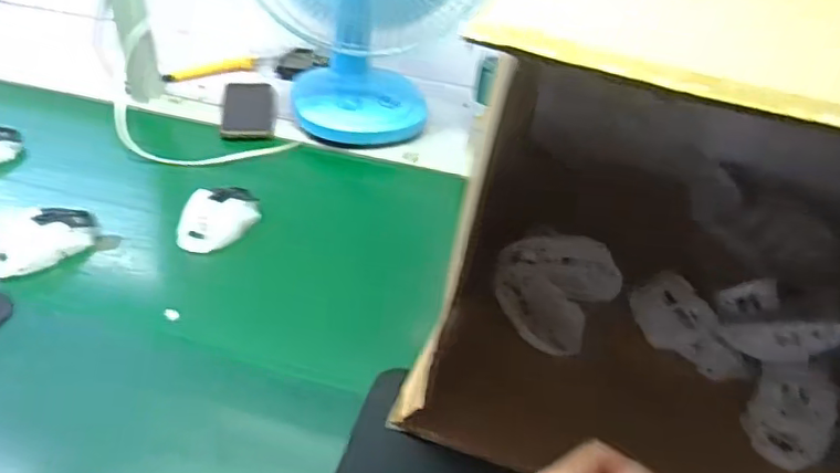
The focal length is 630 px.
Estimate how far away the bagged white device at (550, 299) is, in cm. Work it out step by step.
Opposite edges: (492, 286), (622, 286)
Physical size ~ 13.4 cm
Size in pixels = 622 - 492 = 130 px
Depth = focal length * physical size / size in pixels = 630 * 13.4 / 130 = 64.9 cm
